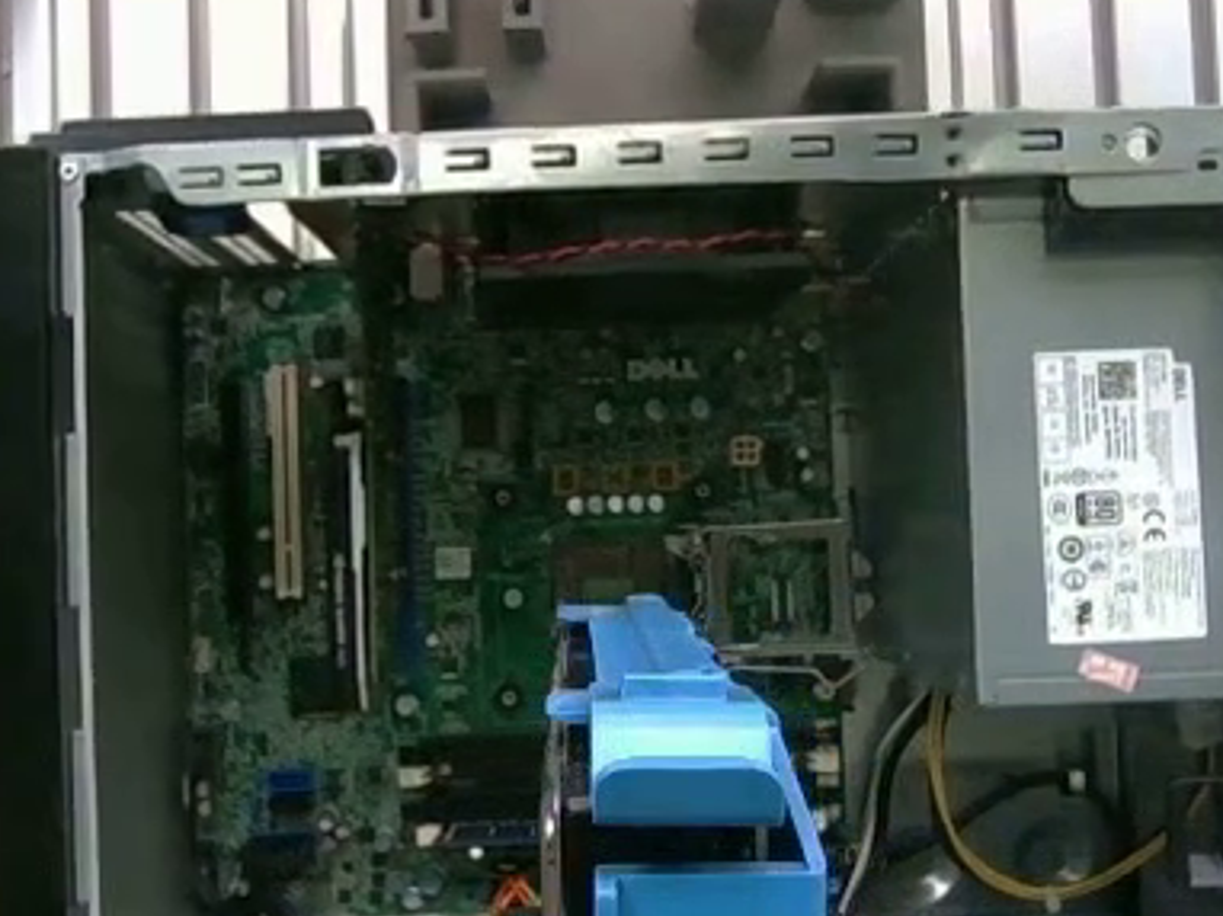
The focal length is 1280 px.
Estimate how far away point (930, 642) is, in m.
0.380
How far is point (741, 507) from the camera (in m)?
0.477
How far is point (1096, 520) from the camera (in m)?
0.337
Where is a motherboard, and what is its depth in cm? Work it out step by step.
Location: (427, 466)
Endpoints: (193, 584), (862, 573)
Size in pixels = sqrt((862 - 193)**2 + (584 - 573)**2) = 669 px
True size ~ 24.7 cm
Distance = focal length * true size / size in pixels = 1280 * 24.7 / 669 = 47.3 cm
